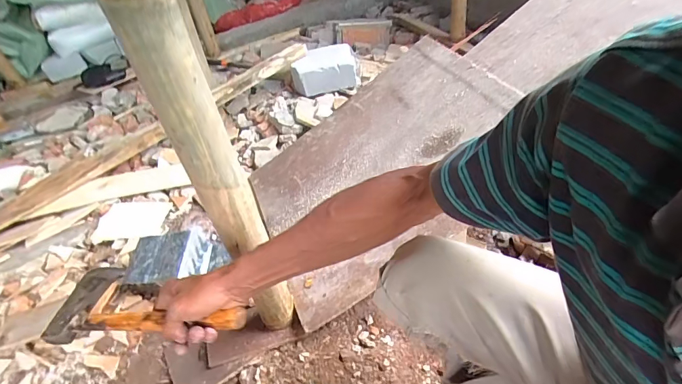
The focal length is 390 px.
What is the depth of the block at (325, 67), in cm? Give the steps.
Edge pixels: (291, 76), (358, 64)
True span ~ 26.1 cm
Span in pixels = sqrt((358 - 291)**2 + (76 - 64)**2) = 68 px
Distance = focal length * true span / span in pixels = 390 * 26.1 / 68 = 149.7 cm
